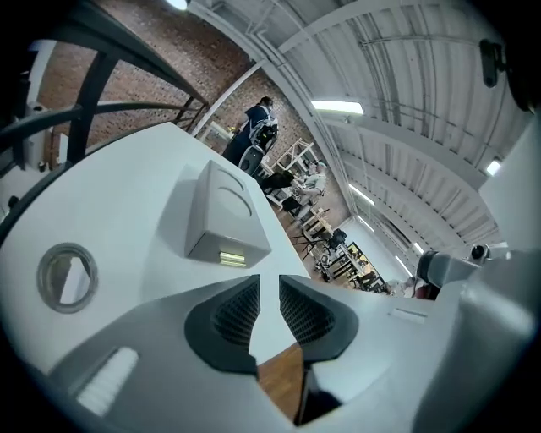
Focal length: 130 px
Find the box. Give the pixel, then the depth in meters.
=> (221, 212), 0.18 m
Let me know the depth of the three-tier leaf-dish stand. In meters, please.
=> The camera can't see the three-tier leaf-dish stand from here.
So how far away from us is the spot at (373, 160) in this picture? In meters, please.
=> 2.74 m
